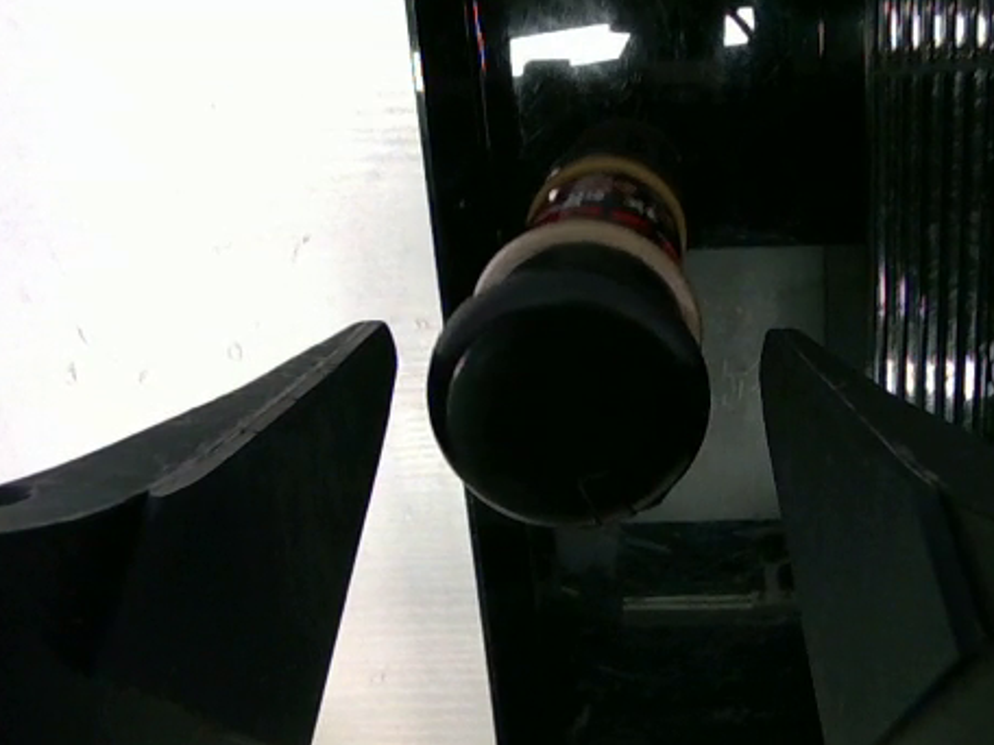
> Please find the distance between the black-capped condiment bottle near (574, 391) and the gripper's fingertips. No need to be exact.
About 4 centimetres
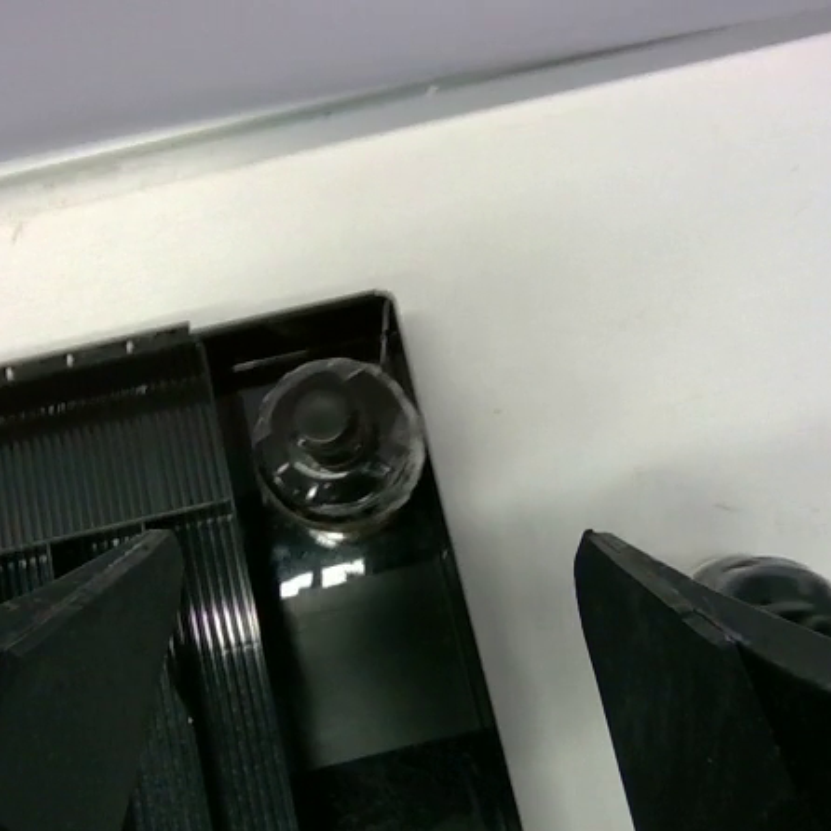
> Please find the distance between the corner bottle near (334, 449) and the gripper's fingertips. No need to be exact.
About 9 centimetres
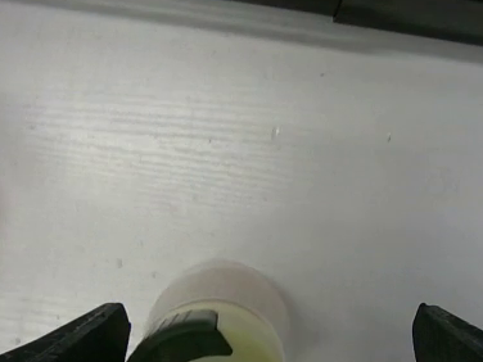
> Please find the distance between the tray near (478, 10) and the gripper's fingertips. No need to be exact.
About 15 centimetres
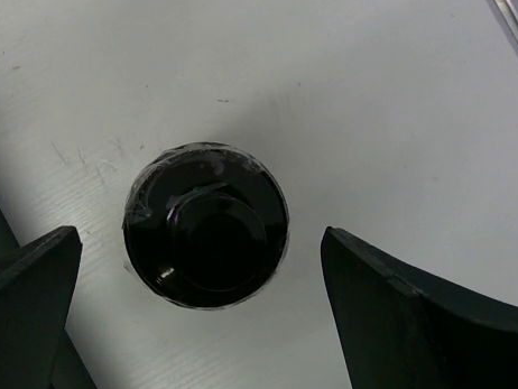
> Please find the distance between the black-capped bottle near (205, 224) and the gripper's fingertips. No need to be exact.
About 3 centimetres
